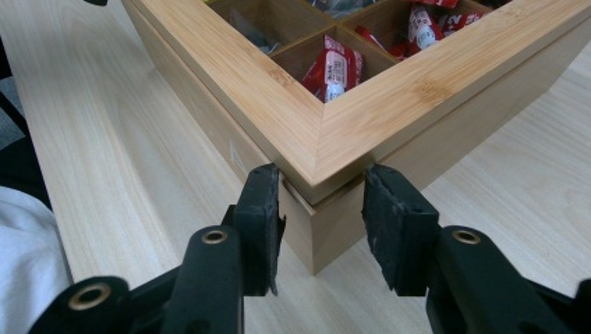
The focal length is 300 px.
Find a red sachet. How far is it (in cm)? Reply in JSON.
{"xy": [333, 77], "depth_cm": 13.4}
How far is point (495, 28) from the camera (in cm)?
12.0
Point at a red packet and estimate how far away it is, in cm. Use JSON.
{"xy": [425, 34], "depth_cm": 15.5}
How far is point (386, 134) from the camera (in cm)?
8.7
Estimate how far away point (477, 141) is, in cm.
19.0
